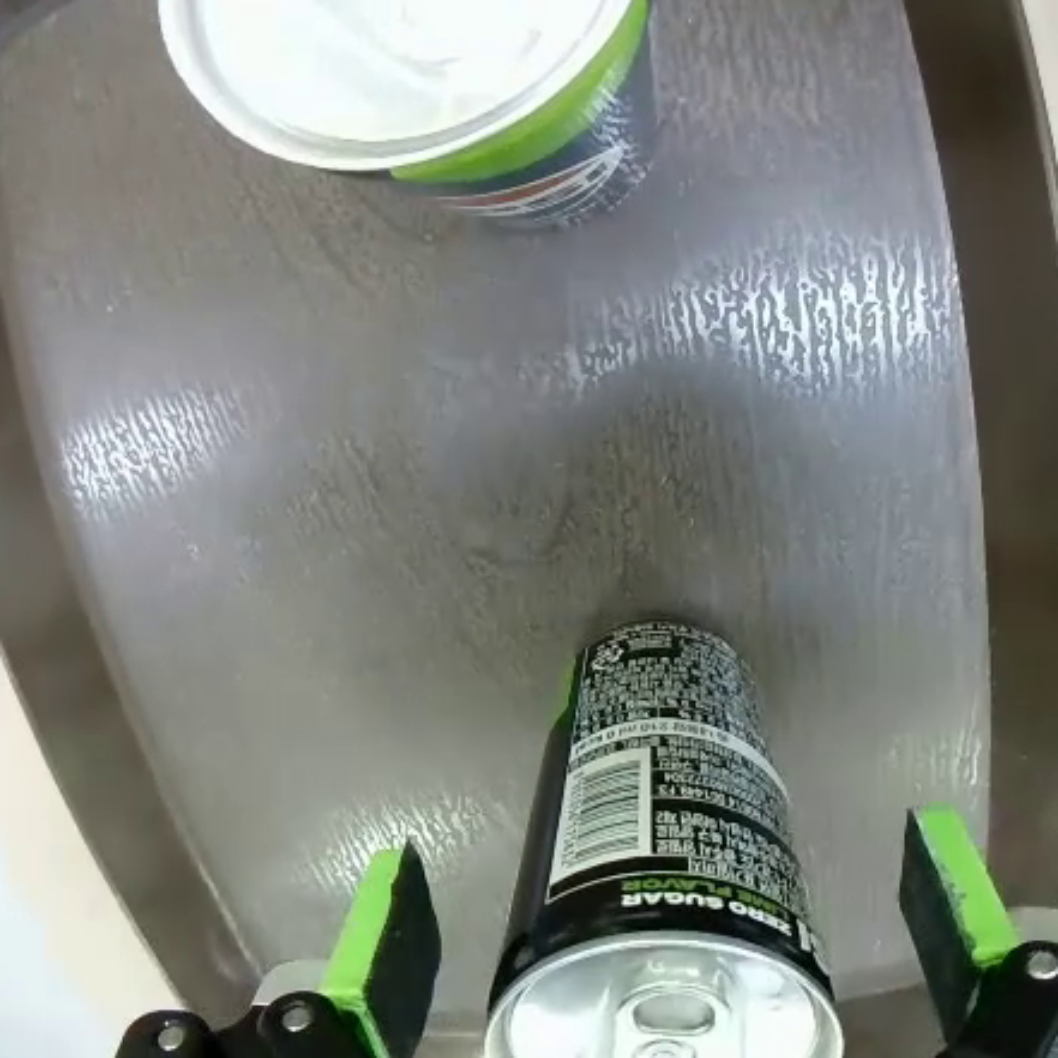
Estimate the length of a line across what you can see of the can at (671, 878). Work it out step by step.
Actual span ≈ 4.4 cm
Endpoints: (519, 878), (802, 878)
Span in pixels = 802 − 519 = 283 px
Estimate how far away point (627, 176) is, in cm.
17.6
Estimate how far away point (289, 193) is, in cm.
17.8
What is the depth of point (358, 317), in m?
0.190
